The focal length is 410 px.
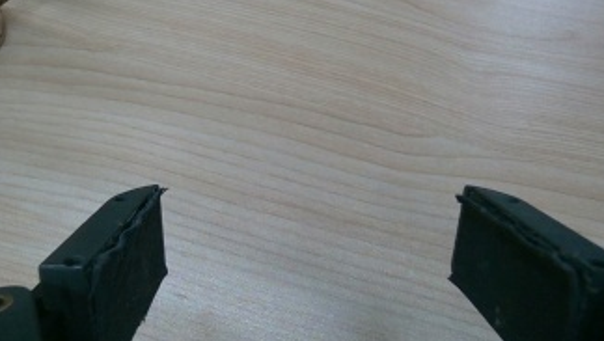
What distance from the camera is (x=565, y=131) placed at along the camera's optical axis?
18.5 cm

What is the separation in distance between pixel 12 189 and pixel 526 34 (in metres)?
0.253

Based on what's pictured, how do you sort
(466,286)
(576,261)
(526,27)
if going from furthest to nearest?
(526,27) > (466,286) > (576,261)

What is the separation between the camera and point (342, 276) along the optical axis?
0.141 meters

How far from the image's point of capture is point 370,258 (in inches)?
5.74

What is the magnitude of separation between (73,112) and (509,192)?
0.186 metres

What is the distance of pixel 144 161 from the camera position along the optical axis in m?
0.161

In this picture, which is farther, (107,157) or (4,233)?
(107,157)

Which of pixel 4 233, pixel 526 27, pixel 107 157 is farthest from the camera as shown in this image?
pixel 526 27

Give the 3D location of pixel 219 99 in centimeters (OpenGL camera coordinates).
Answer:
(-3.8, 3.2, -18.3)

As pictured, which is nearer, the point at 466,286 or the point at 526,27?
the point at 466,286

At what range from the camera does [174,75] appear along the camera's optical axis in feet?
0.620

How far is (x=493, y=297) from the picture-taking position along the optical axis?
0.280 ft

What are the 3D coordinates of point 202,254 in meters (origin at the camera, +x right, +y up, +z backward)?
(-0.036, -0.030, -0.142)

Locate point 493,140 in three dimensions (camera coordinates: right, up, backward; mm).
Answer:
(81, 13, -179)

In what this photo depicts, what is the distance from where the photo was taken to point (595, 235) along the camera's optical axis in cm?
15.7

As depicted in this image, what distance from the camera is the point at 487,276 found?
87 mm

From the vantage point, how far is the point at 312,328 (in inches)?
5.14

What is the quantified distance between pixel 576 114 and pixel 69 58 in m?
0.239

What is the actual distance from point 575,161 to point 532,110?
2.9 centimetres

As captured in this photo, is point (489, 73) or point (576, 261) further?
point (489, 73)

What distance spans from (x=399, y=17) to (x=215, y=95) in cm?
11.0

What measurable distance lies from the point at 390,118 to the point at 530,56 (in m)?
0.087
